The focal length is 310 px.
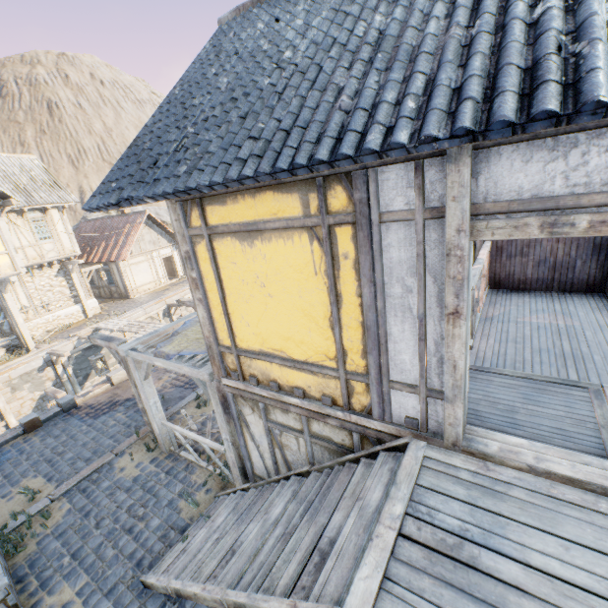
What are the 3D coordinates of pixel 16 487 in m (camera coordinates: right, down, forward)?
(-6.96, 4.44, 7.67)

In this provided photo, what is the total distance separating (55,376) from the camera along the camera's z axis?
52.5ft

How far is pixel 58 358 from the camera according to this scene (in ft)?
51.0

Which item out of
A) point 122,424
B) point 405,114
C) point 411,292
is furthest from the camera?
point 122,424

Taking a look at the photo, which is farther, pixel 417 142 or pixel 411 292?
pixel 411 292

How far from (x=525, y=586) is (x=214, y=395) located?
15.7 ft

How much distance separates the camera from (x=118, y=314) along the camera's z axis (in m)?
20.4

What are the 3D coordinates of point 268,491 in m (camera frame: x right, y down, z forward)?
(-0.56, 2.94, 4.92)

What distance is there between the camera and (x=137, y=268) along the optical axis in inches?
952

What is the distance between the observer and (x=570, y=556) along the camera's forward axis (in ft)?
7.20

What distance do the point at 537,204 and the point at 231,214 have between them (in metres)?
3.00

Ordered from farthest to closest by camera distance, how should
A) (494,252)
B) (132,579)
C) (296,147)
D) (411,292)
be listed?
(494,252) → (132,579) → (411,292) → (296,147)

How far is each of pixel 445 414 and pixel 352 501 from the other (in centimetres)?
130

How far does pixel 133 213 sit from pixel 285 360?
25.2 meters

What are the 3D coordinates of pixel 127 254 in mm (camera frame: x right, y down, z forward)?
(-12484, -3502, 22420)

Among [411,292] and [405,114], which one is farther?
[411,292]

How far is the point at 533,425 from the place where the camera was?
11.4 ft

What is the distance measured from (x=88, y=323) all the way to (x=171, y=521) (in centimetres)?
1655

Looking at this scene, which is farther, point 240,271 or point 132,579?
point 132,579

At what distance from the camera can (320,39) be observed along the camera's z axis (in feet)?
11.2

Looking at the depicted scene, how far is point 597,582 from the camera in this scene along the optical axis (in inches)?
80.3

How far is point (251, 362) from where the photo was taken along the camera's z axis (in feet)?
15.1

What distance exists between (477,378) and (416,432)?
1.59 meters
